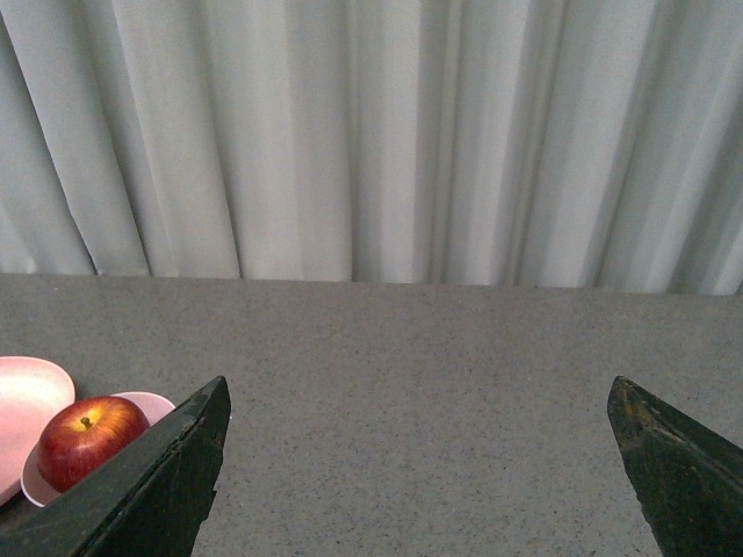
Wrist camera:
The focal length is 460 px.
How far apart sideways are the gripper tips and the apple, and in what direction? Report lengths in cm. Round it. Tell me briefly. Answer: Measured left/right from the fingertips, the apple sits 22 cm to the left.
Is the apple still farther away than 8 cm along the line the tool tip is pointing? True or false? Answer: True.
